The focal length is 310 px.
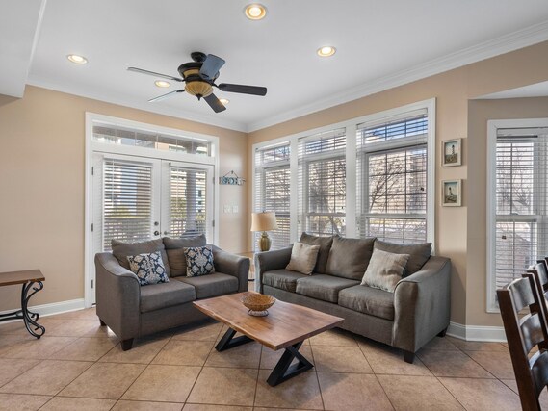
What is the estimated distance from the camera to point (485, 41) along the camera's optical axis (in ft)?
9.40

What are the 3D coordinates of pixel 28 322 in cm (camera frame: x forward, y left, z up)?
(295, 243, -116)

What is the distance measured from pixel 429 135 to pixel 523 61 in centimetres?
93

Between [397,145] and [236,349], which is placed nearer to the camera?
[236,349]

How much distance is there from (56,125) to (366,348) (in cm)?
416

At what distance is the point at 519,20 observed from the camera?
8.37 ft

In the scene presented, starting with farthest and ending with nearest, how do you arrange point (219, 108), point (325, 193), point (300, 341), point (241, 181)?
point (241, 181) > point (325, 193) > point (219, 108) > point (300, 341)

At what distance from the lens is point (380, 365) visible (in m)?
2.56

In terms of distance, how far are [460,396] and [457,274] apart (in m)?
1.27

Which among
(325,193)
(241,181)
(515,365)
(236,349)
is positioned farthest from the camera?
(241,181)

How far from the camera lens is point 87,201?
3.76 metres

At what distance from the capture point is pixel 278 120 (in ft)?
16.4

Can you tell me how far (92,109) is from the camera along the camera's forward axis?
383cm

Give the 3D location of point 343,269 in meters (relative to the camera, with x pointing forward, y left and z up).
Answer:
(3.58, -0.79, -0.74)

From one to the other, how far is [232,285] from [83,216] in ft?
6.78

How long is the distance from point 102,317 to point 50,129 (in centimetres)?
226

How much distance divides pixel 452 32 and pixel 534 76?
2.56ft

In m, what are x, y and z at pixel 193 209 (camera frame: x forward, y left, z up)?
(4.82, 1.28, -0.06)

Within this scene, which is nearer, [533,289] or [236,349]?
[533,289]

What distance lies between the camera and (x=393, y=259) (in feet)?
10.0

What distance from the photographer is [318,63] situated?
3228mm

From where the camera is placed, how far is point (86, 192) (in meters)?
3.76

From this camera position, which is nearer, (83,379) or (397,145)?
(83,379)
